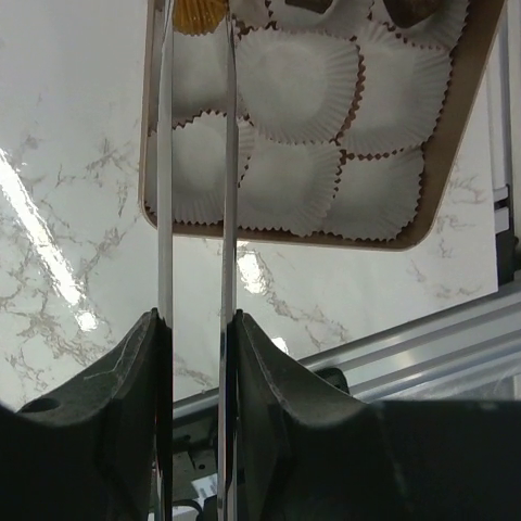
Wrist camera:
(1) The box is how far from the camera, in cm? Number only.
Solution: 24.3
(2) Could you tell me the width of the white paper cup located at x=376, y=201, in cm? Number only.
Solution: 5.2
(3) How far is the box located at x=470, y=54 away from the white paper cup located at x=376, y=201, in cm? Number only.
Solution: 10.0
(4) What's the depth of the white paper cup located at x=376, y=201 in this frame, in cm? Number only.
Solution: 29.6
